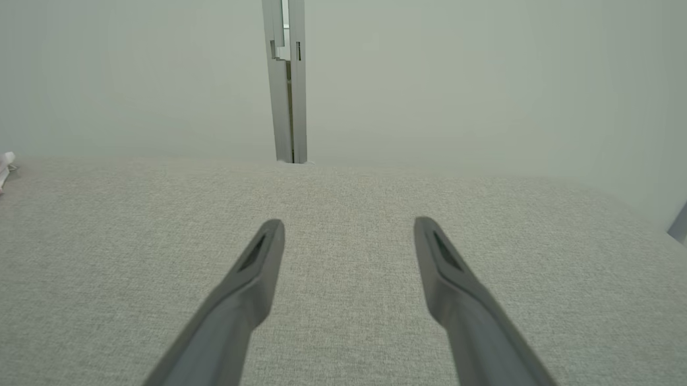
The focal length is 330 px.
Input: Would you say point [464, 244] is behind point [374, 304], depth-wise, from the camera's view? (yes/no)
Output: yes
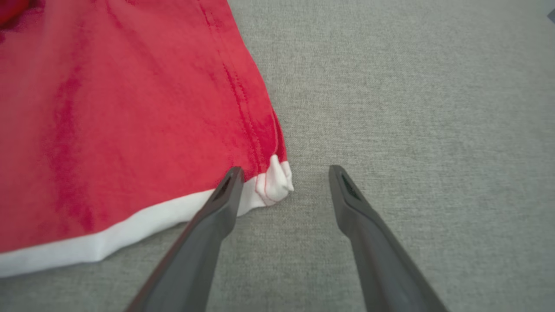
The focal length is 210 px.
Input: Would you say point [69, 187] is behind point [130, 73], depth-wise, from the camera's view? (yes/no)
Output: no
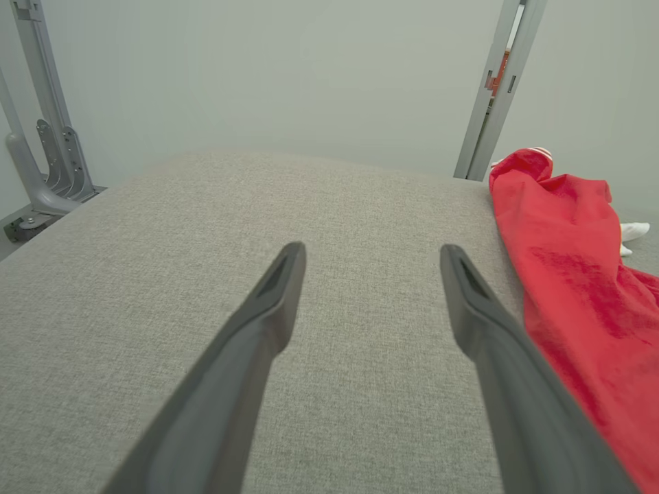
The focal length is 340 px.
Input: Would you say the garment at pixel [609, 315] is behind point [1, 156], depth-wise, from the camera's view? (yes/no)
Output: no
